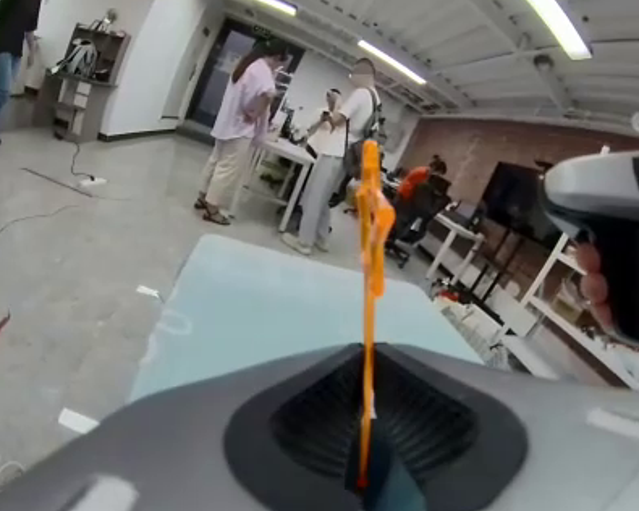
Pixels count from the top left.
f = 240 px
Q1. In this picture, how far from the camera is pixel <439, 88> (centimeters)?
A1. around 325 cm

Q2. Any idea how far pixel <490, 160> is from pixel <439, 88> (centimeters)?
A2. around 162 cm

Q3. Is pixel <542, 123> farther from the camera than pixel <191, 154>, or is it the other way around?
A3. pixel <191, 154>

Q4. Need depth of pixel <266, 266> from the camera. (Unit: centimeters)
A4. around 53 cm

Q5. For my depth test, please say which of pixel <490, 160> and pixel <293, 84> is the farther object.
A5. pixel <293, 84>

